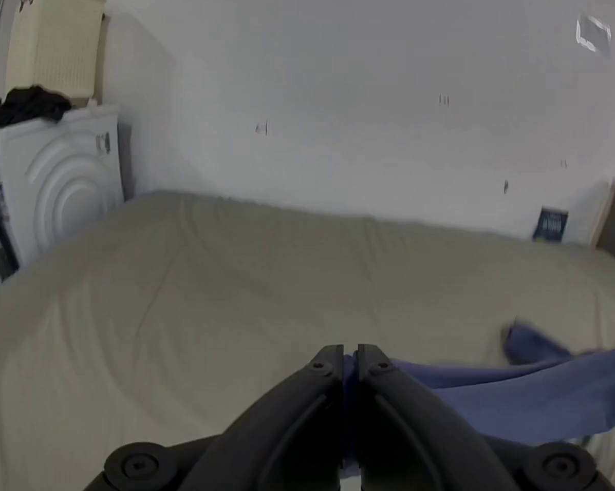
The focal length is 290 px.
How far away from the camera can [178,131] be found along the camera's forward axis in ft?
3.62

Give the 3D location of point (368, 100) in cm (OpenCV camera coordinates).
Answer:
(20.8, -51.7, 93.4)

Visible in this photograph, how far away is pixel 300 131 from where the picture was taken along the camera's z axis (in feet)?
3.37

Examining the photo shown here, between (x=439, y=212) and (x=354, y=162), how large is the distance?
1.300ft

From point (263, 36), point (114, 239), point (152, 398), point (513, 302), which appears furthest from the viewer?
point (263, 36)

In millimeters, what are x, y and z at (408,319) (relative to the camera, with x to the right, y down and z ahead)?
(193, 149, 538)

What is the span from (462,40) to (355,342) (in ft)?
3.44

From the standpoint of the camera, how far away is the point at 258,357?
44.1 centimetres

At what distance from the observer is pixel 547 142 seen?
0.85m

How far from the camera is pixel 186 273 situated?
2.029ft

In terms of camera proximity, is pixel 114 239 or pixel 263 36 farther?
pixel 263 36

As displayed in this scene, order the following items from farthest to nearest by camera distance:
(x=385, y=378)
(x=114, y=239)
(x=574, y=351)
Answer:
(x=114, y=239) > (x=574, y=351) > (x=385, y=378)

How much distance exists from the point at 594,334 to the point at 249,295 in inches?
32.05

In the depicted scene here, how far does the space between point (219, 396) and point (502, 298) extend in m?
0.65

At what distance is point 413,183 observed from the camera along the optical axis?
1.04m

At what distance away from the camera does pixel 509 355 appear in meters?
0.44

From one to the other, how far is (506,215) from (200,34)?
4.818 ft

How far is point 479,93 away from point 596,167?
0.71m

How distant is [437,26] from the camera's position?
759 mm

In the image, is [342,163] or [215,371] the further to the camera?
[342,163]

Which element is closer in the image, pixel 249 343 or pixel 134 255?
pixel 249 343

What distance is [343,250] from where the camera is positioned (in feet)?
2.58

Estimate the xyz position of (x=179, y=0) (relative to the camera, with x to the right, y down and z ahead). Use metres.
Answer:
(-0.573, -0.973, 0.840)
